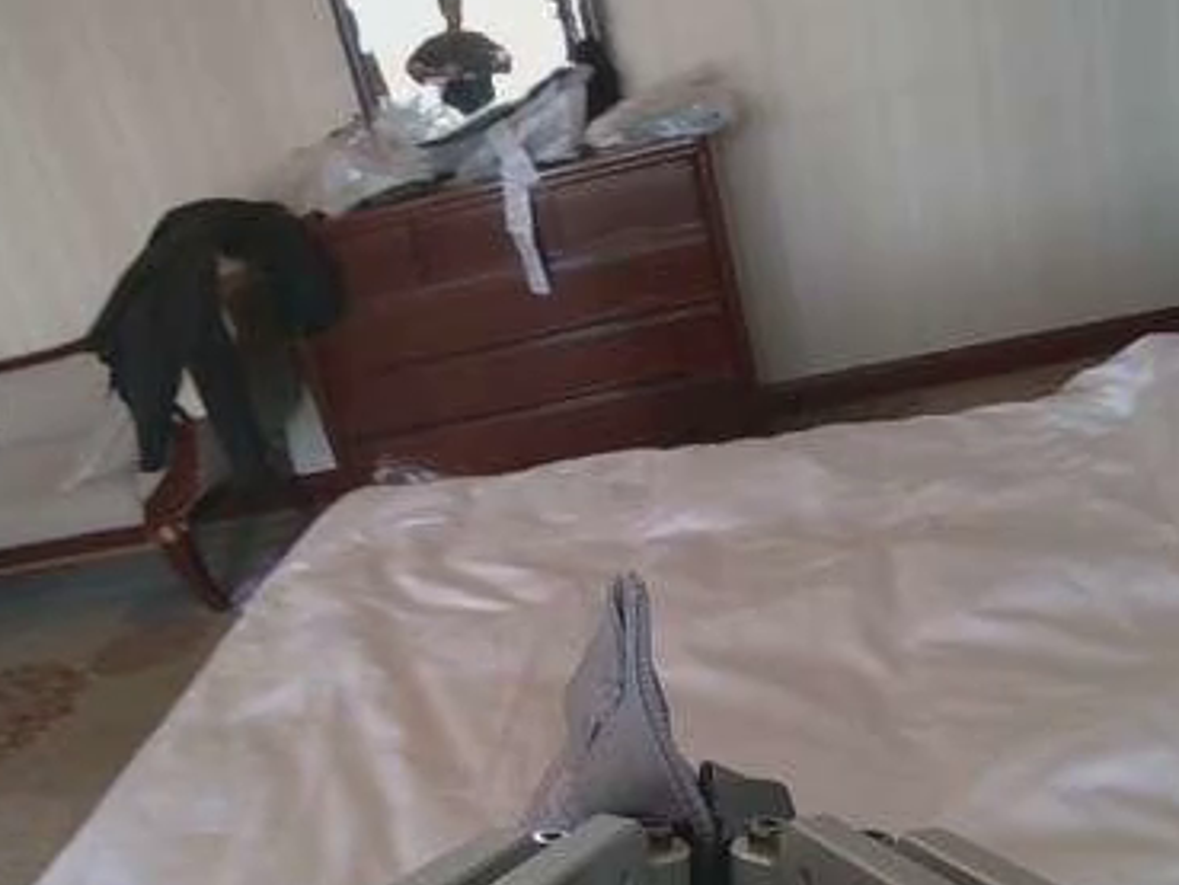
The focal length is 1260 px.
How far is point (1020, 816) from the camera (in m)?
0.876
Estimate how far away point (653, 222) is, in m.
3.078
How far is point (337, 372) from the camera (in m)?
3.329
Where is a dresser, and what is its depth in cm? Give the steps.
Location: (455, 369)
Endpoints: (304, 365), (734, 283)
Apparent size = √((734 − 304)² + (365 − 283)²) = 438 px
Physical size ≈ 115.6 cm
Depth = focal length × physical size / apparent size = 1260 × 115.6 / 438 = 332.5 cm
